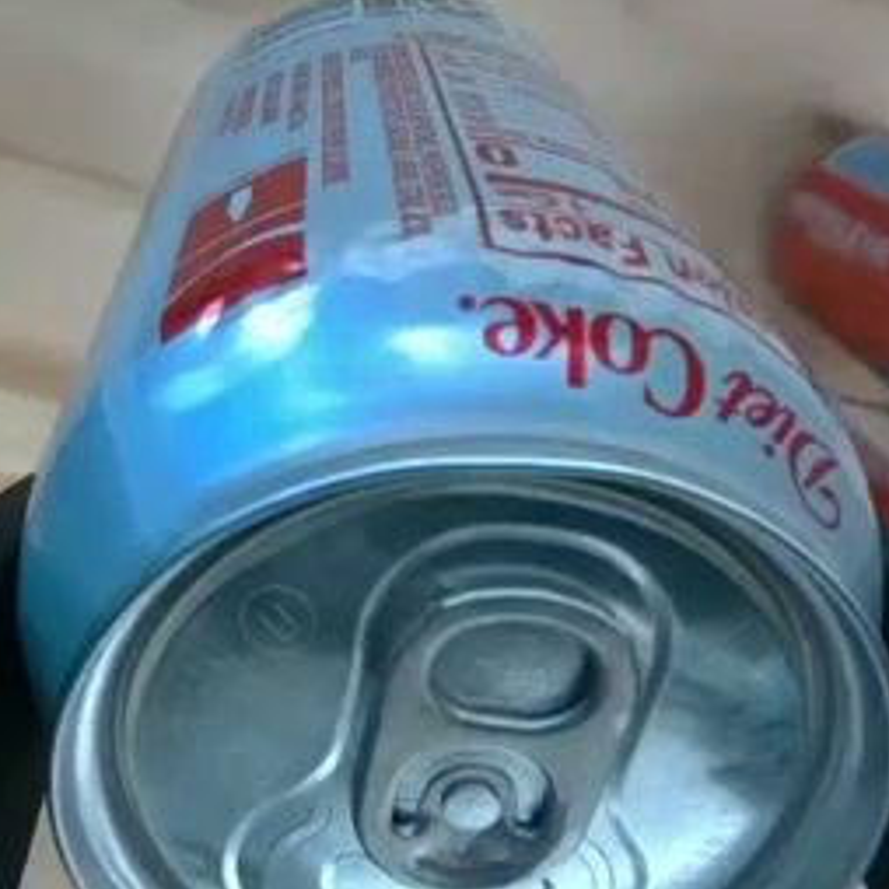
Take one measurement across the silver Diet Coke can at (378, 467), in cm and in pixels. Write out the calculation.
True span ~ 5.7 cm
Edge pixels: (43, 467), (859, 467)
Span in the image = 859 - 43 = 816 px
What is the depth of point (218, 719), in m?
0.07
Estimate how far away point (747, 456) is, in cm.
7.0
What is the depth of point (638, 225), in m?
0.09
